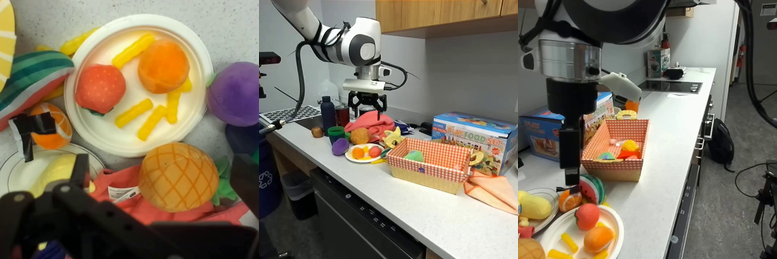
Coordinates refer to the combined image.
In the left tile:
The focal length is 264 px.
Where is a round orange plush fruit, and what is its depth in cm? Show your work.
Position in the image: (163, 66)
Edges: (142, 86), (182, 50)
Size in pixels = sqrt((182 - 142)**2 + (86 - 50)**2) = 54 px
Actual size ~ 5.4 cm
Distance from the camera = focal length * actual size / size in pixels = 264 * 5.4 / 54 = 26.4 cm
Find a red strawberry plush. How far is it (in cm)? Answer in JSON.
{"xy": [100, 88], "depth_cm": 27.2}
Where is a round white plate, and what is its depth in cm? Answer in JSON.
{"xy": [140, 20], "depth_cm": 27.1}
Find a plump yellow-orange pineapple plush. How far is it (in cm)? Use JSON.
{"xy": [180, 176], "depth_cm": 29.7}
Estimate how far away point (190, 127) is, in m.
0.338
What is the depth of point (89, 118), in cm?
32.9
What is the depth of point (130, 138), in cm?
35.1
